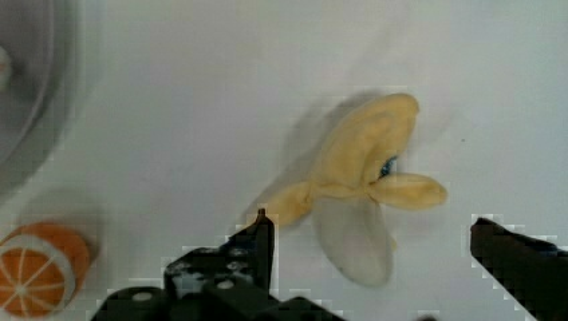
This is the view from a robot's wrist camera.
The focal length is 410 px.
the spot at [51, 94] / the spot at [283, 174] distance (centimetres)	16.4
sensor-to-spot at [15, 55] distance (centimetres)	27.1
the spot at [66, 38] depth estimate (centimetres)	27.7
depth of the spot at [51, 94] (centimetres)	27.5
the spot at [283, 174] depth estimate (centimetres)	26.0
